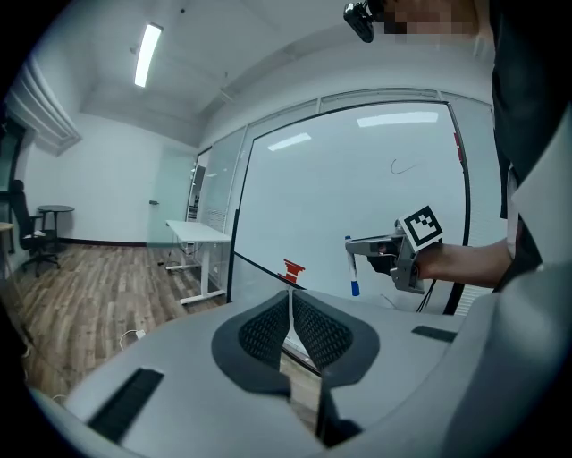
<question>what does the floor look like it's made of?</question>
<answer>wood or wood-look planks</answer>
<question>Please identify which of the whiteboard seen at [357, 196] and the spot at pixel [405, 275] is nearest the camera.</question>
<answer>spot at pixel [405, 275]</answer>
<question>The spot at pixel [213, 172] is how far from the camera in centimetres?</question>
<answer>206.2</answer>
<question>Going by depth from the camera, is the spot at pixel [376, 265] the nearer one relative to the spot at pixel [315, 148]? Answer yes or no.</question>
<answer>yes</answer>
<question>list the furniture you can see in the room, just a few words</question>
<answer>white table, black office chair, small round table</answer>
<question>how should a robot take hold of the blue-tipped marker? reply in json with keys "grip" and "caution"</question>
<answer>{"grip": "pinch it gently around the middle of the barrel", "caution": "keep the tip clear of the fingers and don't squeeze too hard"}</answer>
